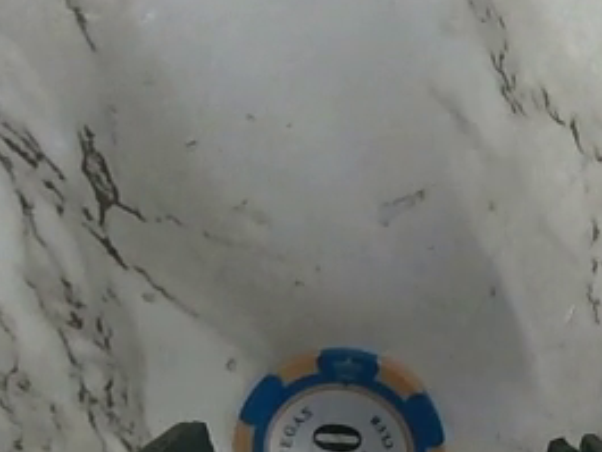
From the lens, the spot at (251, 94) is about 15.5cm away.
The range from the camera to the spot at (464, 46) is 14.9cm.
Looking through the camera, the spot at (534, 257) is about 15.5cm away.
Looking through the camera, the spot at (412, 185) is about 15.5cm away.
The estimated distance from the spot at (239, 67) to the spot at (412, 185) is 3.5cm.
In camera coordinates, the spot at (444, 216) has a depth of 15.6cm.
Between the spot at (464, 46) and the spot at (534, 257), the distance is 3.8cm.
